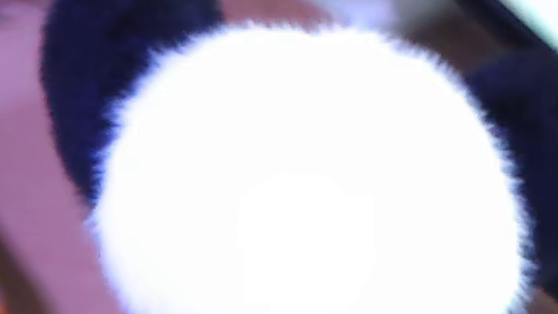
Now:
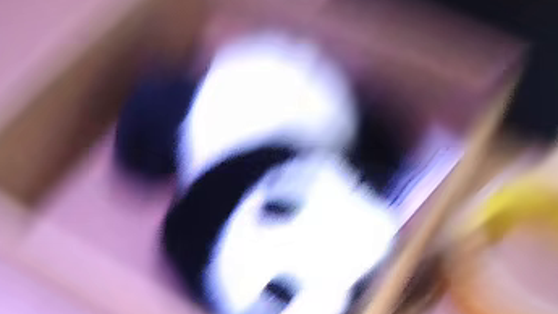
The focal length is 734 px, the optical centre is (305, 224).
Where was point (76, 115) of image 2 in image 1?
hidden
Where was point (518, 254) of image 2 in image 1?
out of view
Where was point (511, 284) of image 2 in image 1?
out of view
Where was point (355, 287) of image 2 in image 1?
out of view
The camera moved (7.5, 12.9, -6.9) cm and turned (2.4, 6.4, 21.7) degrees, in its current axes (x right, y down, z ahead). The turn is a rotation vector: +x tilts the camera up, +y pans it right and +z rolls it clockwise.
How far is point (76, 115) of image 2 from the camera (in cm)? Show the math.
Same point in image 1: hidden, so can't triangulate
Depth by eye ≈ 41.4 cm
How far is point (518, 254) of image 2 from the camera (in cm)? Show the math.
Same point in image 1: out of view, so can't triangulate
Depth by eye ≈ 39.1 cm
